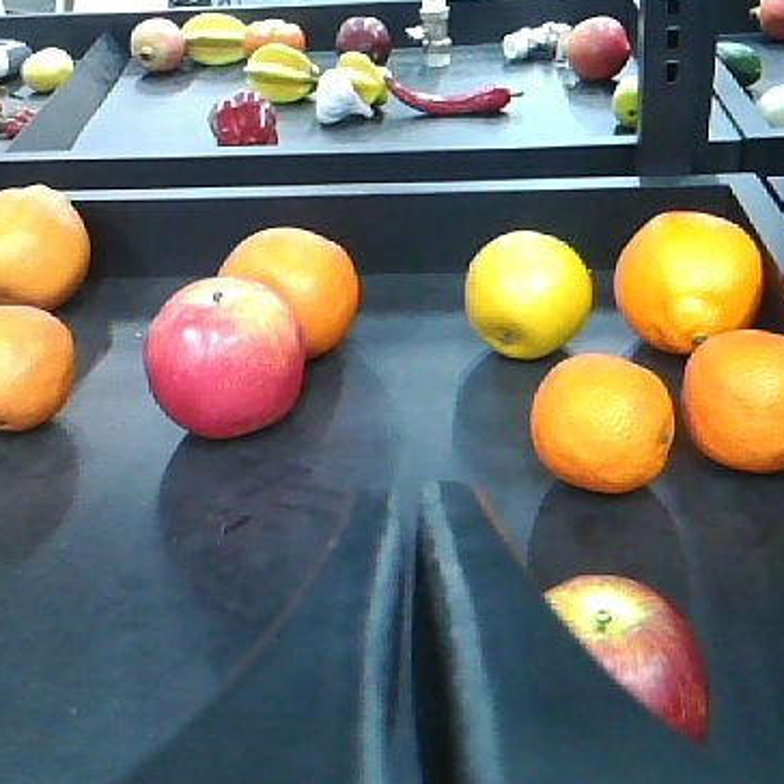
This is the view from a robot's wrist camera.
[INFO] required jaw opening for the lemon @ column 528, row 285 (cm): 8.2
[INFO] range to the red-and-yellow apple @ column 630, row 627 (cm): 37.4
